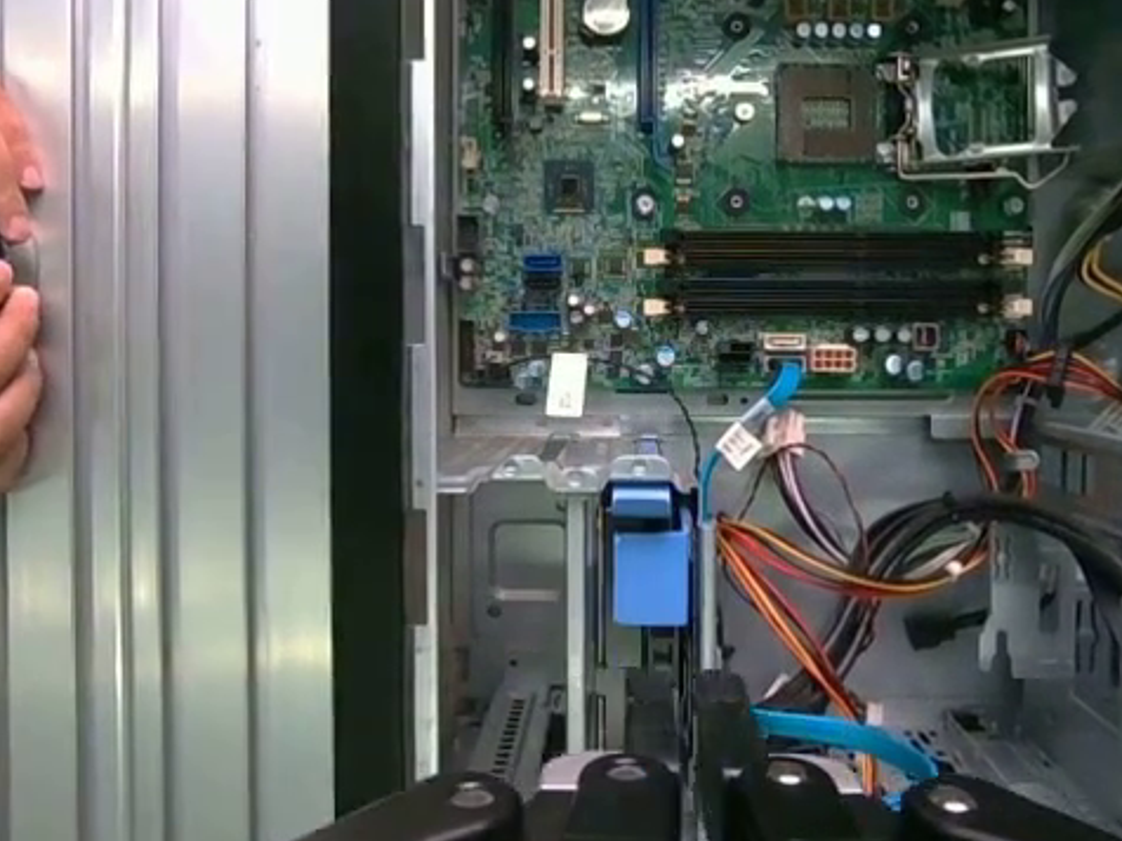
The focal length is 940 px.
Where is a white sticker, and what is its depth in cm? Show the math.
Position in the image: (566, 363)
Edges: (564, 414), (570, 354)
Size in the image = √((570 − 564)² + (414 − 354)²) = 60 px
True size ≈ 2.3 cm
Depth = focal length × true size / size in the image = 940 × 2.3 / 60 = 36.0 cm
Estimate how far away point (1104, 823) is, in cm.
32.9
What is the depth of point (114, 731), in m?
0.417
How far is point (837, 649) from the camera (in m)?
0.344
